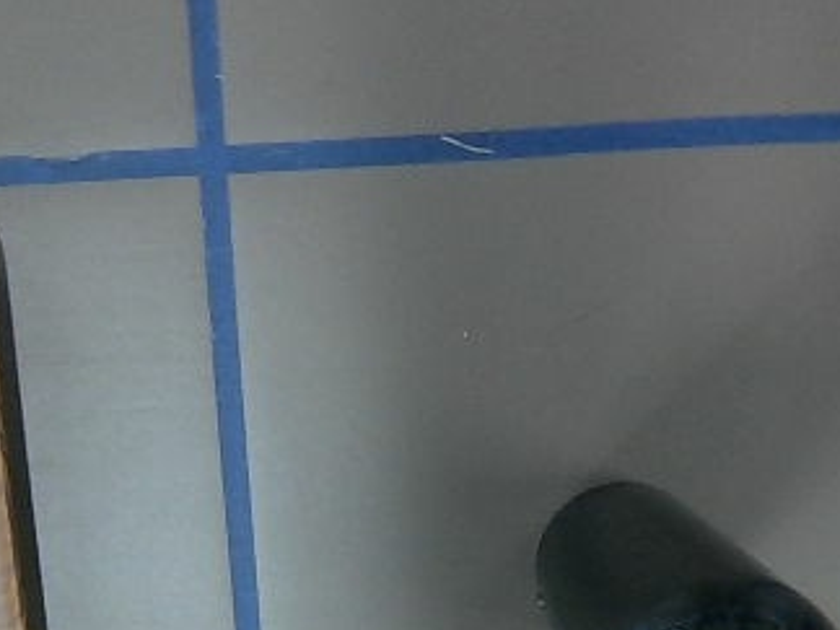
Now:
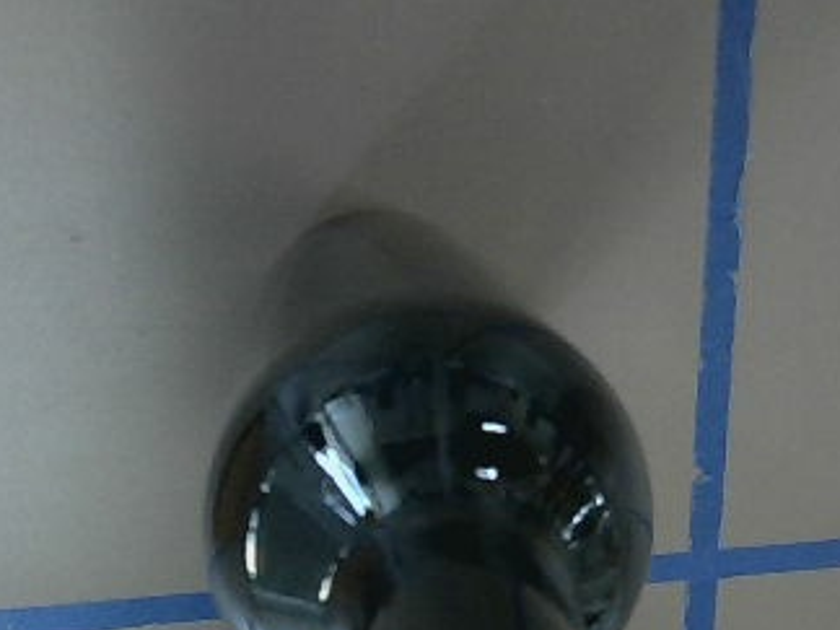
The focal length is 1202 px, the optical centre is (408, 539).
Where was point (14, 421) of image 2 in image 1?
[356, 625]
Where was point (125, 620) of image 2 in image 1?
out of view
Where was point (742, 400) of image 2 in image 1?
out of view
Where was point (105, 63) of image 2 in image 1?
[448, 384]
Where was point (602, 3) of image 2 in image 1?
[788, 347]
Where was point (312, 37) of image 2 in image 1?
[588, 368]
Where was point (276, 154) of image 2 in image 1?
[558, 443]
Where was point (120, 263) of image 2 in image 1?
[444, 515]
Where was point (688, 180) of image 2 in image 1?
out of view
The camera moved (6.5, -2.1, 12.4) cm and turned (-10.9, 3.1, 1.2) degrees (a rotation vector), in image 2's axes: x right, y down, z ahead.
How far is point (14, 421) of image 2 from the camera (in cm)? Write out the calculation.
Same point in image 1: (356, 625)
Lens distortion: small
Without the rotation = (356, 625) rotated by (10.9, -3.1, -1.2) degrees = (289, 397)
Shift in x = 289 − 14 = 275 px
Pixels from centre = 289 − 408 = -119 px
Depth = (focal length × move right − pixels from centre × move ahead) / shift = (1202 × 6.5 − (-119) × 12.4) / 275 = (7813 − (-1475.6)) / 275 = 9288.6 / 275 = 33.8 cm
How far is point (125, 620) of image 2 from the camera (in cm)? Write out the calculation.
Same point in image 1: out of view, so can't triangulate
Depth by eye ≈ 36.4 cm
